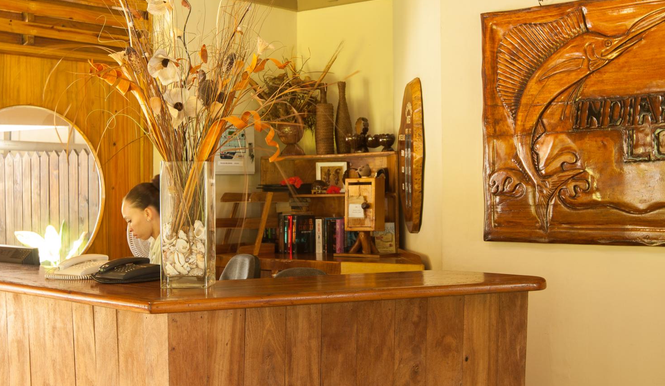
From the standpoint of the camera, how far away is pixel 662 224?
12.1 ft

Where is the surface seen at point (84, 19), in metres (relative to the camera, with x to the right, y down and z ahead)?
(-1.67, -1.17, 5.55)

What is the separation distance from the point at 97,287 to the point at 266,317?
24.7 inches

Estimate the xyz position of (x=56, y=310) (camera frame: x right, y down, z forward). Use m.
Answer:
(-0.91, 0.39, 2.70)

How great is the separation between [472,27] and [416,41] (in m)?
0.75

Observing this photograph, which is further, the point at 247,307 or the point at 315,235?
the point at 315,235

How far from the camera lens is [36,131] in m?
5.33

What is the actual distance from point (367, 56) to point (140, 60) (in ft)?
11.5

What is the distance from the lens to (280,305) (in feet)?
7.90

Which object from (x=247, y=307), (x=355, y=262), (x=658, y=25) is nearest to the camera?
(x=247, y=307)

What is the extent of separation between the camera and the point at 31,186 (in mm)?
5296

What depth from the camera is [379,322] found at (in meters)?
2.56

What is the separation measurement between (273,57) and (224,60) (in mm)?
3606

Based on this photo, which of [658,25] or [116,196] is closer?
[658,25]

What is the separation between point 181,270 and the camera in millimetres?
2593

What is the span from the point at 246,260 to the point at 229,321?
170cm

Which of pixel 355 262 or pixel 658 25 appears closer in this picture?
pixel 658 25

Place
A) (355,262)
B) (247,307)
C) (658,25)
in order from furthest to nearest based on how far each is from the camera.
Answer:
(355,262) > (658,25) > (247,307)

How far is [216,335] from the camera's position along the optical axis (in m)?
2.35

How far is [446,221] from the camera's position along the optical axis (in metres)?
4.41

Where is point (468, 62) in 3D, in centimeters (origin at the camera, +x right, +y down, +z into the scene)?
(72, -69, 430)

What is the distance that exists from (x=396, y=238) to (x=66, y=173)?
2.23 meters

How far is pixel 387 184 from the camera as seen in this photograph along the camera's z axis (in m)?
5.51
